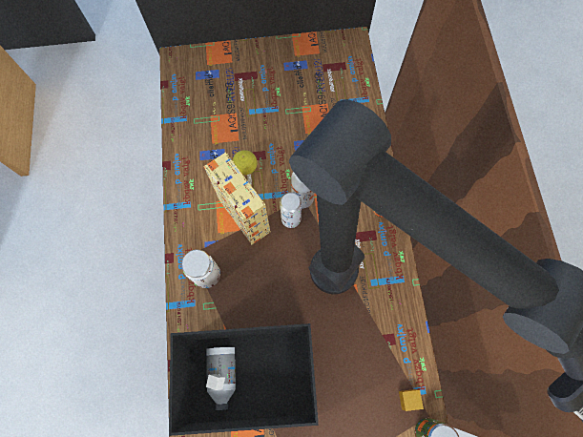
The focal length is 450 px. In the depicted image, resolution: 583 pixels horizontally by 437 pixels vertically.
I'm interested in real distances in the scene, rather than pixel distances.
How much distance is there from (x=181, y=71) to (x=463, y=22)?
80.5 cm

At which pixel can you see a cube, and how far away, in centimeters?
[410, 400], 103.2 centimeters

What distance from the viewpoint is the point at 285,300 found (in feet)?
3.768

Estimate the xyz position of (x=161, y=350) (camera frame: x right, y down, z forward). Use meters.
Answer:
(-0.515, 0.525, 1.781)

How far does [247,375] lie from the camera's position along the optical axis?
1089 mm

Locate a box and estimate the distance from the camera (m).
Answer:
[239, 197], 1.006 m

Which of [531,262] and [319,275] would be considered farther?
[319,275]

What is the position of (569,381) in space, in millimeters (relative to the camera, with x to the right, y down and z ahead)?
(425, 249, 688)

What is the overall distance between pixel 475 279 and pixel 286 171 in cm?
72.3

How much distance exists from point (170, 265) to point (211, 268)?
18.2 centimetres

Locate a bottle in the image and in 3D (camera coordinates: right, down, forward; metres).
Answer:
[223, 368], at (-0.156, 0.346, 1.033)

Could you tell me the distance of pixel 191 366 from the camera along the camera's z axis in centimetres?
109.6

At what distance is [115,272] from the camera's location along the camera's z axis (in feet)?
6.177

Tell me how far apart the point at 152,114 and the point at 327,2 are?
1.125 metres

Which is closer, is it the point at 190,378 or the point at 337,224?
the point at 337,224

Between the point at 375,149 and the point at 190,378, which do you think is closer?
the point at 375,149

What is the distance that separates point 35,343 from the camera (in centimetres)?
179.5

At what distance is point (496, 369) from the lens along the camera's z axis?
1.149 metres

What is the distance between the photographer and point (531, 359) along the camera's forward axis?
3.189 ft

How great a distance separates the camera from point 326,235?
814mm
